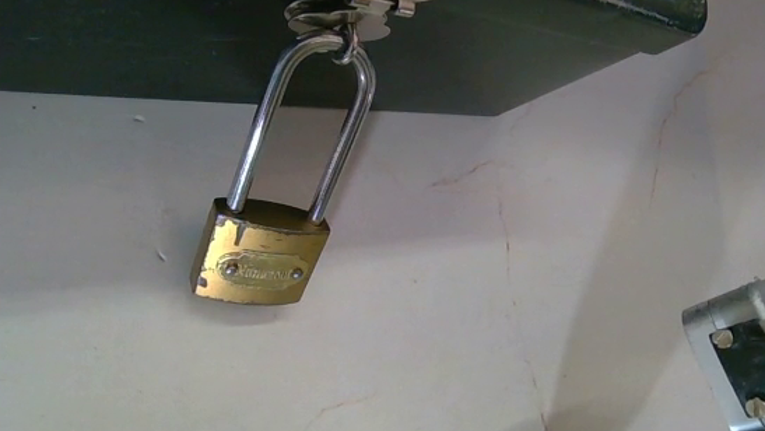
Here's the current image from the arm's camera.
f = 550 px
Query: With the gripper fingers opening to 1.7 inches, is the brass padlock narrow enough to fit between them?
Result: yep
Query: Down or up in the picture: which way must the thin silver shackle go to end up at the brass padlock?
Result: down
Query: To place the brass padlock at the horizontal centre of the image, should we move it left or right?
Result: right
